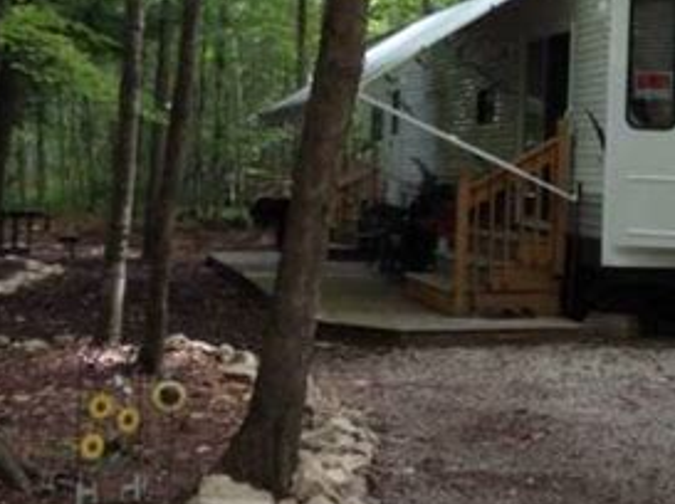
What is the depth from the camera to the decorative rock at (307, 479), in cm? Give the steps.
Opposite edges: (304, 451), (304, 500)
Real span across the view: about 18.5 cm
Span in the image = 500 - 451 = 49 px
Focal length: about 1350 px
Depth = focal length * real span / span in the image = 1350 * 18.5 / 49 = 509.7 cm
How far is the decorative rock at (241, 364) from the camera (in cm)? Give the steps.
Opposite edges: (218, 366), (258, 366)
Real span across the view: about 23.2 cm
Span in the image = 258 - 218 = 40 px
Depth = focal length * real span / span in the image = 1350 * 23.2 / 40 = 783.0 cm
